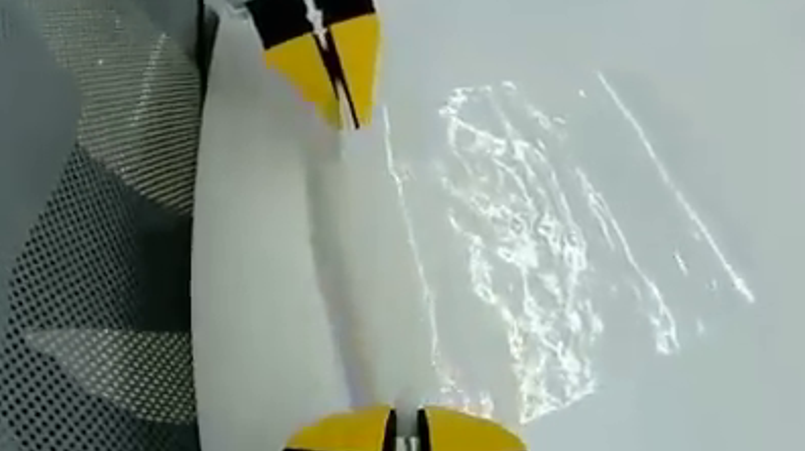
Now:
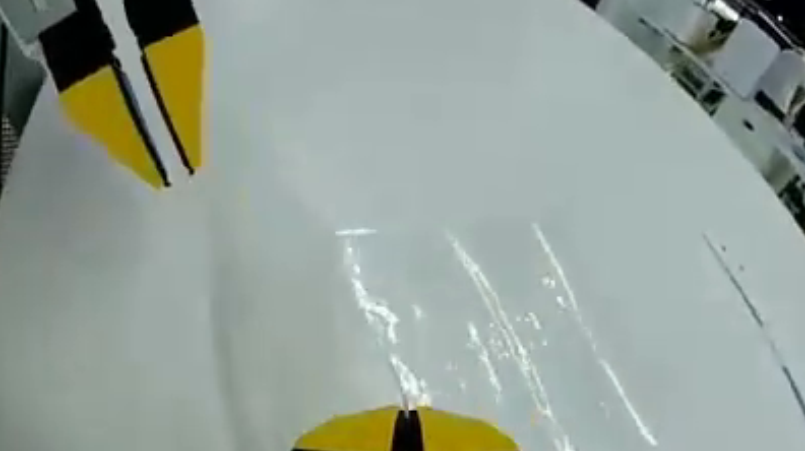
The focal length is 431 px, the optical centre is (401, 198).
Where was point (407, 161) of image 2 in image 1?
[569, 45]
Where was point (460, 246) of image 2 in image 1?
[628, 111]
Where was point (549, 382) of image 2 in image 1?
[720, 226]
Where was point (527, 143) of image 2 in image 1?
[668, 30]
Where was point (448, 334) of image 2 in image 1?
[630, 179]
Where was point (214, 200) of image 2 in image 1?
[411, 83]
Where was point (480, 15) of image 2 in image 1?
out of view
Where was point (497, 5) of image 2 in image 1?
out of view
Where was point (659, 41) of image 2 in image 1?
out of view
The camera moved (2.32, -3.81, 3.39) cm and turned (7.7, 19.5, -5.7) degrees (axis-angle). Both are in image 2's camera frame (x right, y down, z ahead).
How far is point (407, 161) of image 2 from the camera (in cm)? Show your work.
Same point in image 1: (569, 45)
Lens distortion: too large to triangulate
Depth ≈ 28.3 cm
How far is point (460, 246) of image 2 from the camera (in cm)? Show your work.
Same point in image 1: (628, 111)
Lens distortion: too large to triangulate
Depth ≈ 24.7 cm
